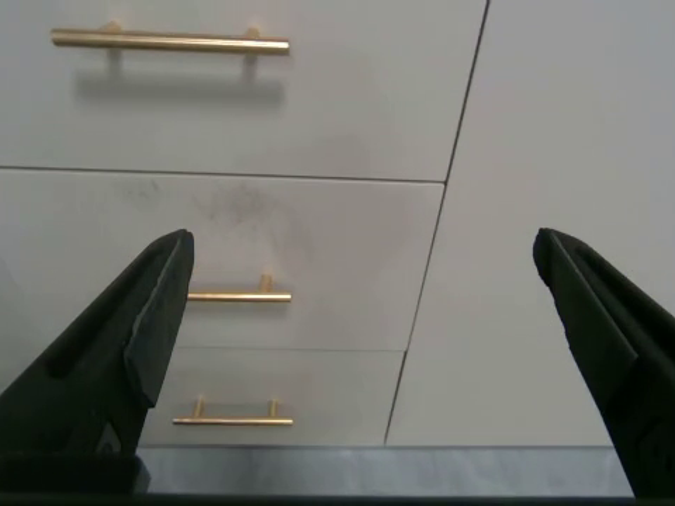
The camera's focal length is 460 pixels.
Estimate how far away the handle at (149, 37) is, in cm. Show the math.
Real span ≈ 15.7 cm
Endpoints: (51, 33), (288, 43)
Span in pixels = sqrt((288 - 51)^2 + (43 - 33)^2) = 237 px
Distance = focal length * real span / span in pixels = 460 * 15.7 / 237 = 30.5 cm
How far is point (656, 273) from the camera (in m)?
0.54
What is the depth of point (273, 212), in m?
0.44
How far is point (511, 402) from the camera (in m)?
0.70
